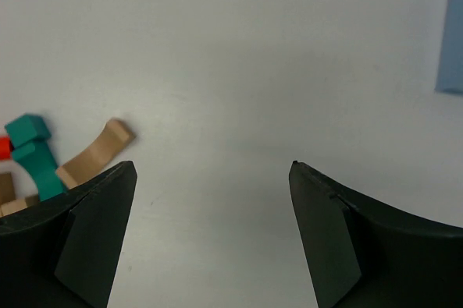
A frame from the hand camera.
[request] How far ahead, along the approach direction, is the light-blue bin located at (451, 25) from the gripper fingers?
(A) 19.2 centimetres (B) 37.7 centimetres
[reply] (A)
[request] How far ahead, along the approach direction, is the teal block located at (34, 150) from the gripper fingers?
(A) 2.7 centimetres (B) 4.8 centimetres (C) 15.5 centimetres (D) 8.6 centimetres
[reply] (D)
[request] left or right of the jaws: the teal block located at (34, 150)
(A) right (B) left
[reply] (B)
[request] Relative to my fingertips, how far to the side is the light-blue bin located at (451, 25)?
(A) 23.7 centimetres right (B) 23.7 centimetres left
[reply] (A)
